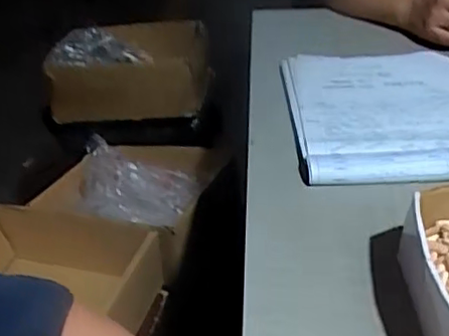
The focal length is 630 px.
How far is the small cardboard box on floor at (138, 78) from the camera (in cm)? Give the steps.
Endpoints: (45, 76), (209, 66)
Real size ≈ 34.5 cm
Size in pixels = sqrt((209 - 45)^2 + (76 - 66)^2) = 164 px
Depth = focal length * real size / size in pixels = 630 * 34.5 / 164 = 132.5 cm
